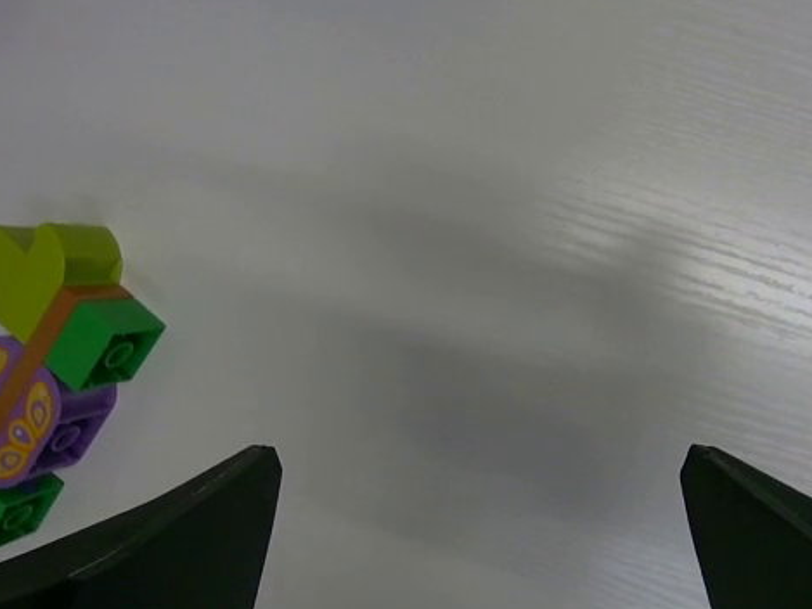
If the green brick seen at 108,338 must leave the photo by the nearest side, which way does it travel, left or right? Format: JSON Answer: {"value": "left"}
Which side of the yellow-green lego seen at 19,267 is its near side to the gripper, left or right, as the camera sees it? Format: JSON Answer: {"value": "right"}
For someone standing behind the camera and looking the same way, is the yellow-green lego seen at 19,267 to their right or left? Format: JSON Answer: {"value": "left"}
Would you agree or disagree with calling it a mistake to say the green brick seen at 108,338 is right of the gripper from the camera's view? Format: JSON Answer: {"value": "agree"}
